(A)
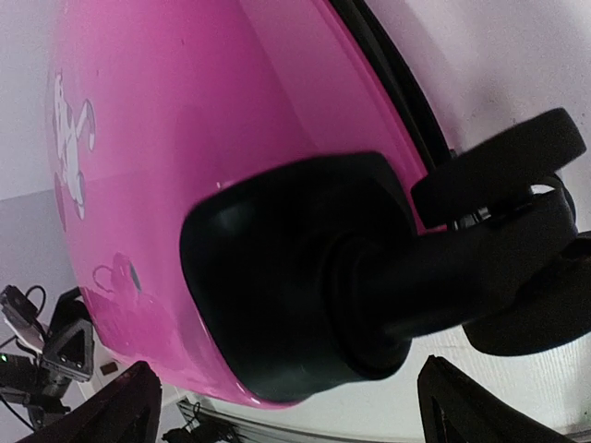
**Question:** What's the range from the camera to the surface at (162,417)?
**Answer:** 79.9 centimeters

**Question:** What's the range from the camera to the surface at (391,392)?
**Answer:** 32.3 centimeters

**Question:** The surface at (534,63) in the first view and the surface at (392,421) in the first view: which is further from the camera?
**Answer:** The surface at (392,421) in the first view

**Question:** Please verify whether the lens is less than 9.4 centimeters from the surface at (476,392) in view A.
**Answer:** Yes

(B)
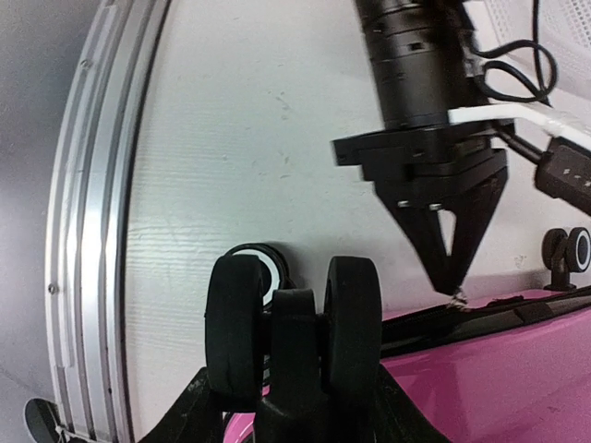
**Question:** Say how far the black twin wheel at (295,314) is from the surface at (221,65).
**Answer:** 28.6 centimeters

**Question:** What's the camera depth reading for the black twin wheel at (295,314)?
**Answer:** 8.9 centimeters

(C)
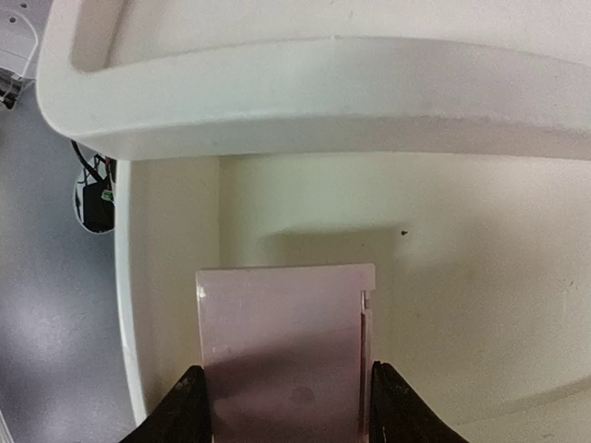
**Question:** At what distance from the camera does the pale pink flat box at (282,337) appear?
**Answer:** 8.7 centimeters

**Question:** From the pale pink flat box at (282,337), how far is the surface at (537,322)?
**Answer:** 12.3 centimeters

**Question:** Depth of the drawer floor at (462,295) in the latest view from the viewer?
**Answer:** 12.0 centimeters

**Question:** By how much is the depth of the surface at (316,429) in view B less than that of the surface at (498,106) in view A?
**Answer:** 13.7 centimeters

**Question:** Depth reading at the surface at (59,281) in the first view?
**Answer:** 72.8 centimeters

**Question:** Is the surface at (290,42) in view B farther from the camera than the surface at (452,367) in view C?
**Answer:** Yes

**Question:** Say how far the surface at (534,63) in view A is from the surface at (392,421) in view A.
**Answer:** 40.6 centimeters

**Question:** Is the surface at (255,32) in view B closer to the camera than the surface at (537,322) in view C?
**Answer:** No

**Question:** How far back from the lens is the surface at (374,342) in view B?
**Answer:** 7.7 centimeters

